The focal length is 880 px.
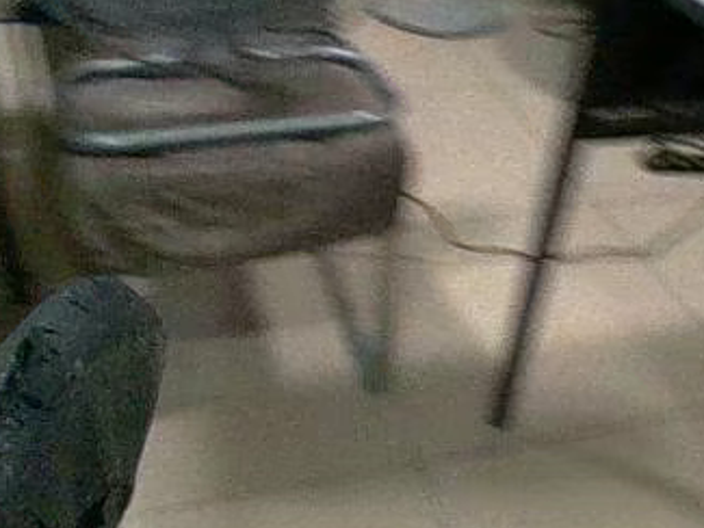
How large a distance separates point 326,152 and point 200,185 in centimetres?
13.2

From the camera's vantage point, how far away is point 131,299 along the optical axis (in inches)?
3.69

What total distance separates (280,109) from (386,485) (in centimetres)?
43.3

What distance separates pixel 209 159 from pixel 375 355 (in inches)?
14.26

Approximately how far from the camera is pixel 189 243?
2.995 feet

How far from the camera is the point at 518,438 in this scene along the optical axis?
1035mm

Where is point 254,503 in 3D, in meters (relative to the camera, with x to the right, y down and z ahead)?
(-0.107, 0.264, 0.975)

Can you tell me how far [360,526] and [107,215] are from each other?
1.381 ft

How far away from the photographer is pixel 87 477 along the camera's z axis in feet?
0.256

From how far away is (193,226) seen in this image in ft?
2.970

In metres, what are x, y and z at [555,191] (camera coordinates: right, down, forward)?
(0.198, -0.070, 0.845)

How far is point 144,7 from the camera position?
921 mm

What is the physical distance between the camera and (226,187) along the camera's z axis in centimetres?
89.3

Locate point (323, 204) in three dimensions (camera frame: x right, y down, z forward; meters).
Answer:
(-0.028, -0.062, 0.918)

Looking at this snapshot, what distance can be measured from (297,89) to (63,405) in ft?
3.067

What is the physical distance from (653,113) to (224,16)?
0.457 meters

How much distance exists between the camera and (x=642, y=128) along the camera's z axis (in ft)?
2.707

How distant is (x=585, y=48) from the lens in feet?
2.490
